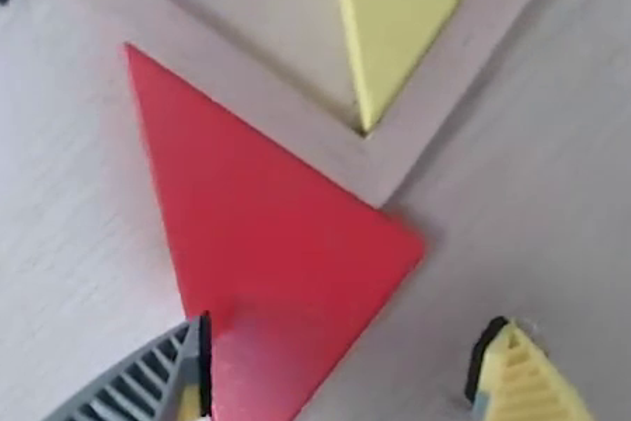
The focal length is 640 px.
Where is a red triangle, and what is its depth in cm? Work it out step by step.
Pixel: (257, 249)
Endpoints: (174, 269), (402, 214)
Span in the image = √((402 − 174)² + (269 − 214)²) = 235 px
True span ≈ 4.7 cm
Depth = focal length × true span / span in the image = 640 × 4.7 / 235 = 12.8 cm
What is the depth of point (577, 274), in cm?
13.0
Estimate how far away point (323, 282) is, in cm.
12.9
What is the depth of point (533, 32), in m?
0.118
